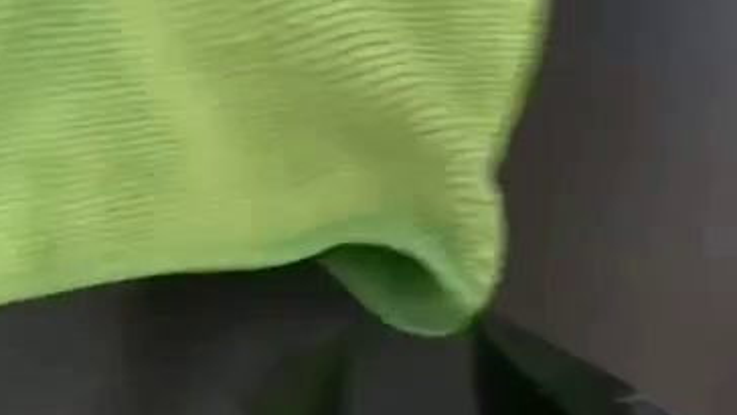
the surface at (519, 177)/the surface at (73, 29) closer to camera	surface at (73, 29)
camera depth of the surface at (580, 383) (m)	0.078
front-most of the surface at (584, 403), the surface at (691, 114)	surface at (584, 403)
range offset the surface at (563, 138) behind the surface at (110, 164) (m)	0.056
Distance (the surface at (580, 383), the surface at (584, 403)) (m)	0.005
